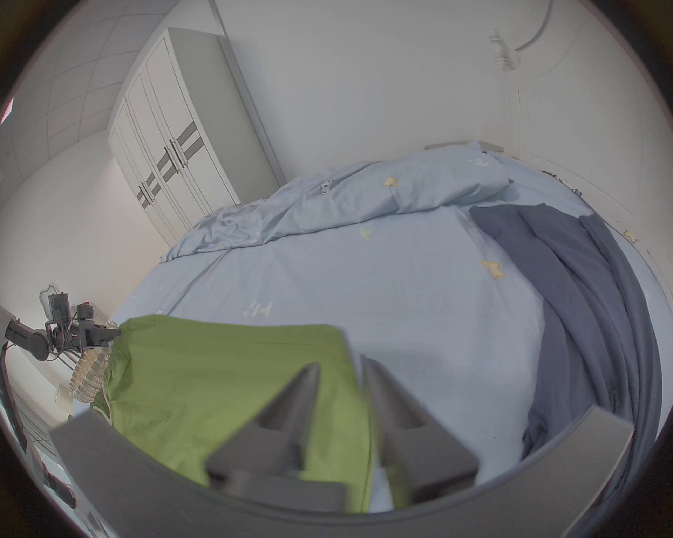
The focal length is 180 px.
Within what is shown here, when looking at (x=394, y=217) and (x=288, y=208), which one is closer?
(x=394, y=217)

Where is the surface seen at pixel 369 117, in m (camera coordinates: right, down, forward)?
(0.223, -1.010, 0.976)

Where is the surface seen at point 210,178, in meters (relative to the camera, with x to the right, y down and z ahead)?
(-0.852, -0.619, 1.000)

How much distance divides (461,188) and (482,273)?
0.208 meters

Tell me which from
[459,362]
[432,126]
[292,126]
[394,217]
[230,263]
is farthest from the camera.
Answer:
[292,126]

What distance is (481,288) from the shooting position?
0.170m

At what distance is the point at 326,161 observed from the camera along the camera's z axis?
1264 mm

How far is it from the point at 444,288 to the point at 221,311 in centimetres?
34.9

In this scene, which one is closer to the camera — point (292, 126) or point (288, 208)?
point (288, 208)

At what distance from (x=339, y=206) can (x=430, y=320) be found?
1.021 feet

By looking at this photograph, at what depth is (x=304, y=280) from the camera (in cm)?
28.3

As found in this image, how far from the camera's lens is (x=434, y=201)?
324mm

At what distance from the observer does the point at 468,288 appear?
0.177m

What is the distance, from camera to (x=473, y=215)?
0.253 m

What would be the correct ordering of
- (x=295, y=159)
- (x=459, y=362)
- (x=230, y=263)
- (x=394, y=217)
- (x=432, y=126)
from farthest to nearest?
(x=295, y=159), (x=432, y=126), (x=230, y=263), (x=394, y=217), (x=459, y=362)

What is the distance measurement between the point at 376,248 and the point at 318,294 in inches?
4.76

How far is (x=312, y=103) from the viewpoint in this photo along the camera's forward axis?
0.981 meters

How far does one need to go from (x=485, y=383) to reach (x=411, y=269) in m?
0.158

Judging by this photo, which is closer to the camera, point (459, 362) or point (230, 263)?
point (459, 362)

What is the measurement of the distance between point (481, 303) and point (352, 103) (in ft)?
4.512

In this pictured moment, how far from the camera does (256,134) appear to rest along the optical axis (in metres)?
1.182

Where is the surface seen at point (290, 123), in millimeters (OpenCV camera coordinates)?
(-340, -1089, 1105)

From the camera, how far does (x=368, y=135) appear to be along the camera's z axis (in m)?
1.063
